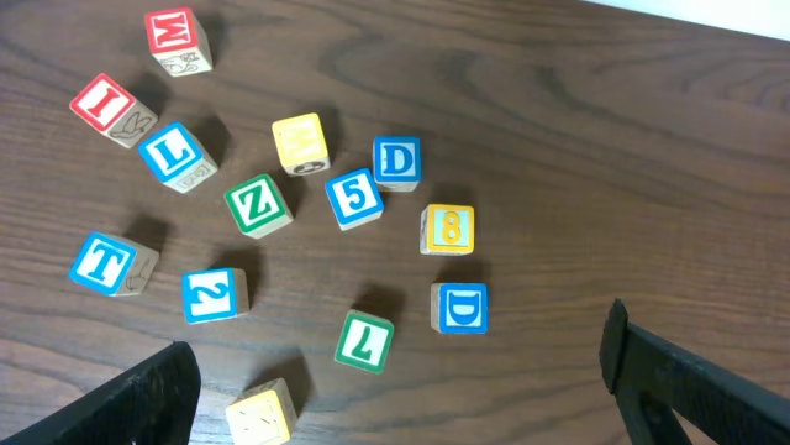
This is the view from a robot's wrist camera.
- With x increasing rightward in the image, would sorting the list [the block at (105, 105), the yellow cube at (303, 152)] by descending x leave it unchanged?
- No
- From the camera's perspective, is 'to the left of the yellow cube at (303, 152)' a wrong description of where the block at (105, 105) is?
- No
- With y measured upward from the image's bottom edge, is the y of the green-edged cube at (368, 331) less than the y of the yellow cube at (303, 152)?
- Yes
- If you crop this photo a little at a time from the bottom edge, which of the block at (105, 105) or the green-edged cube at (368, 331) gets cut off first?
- The green-edged cube
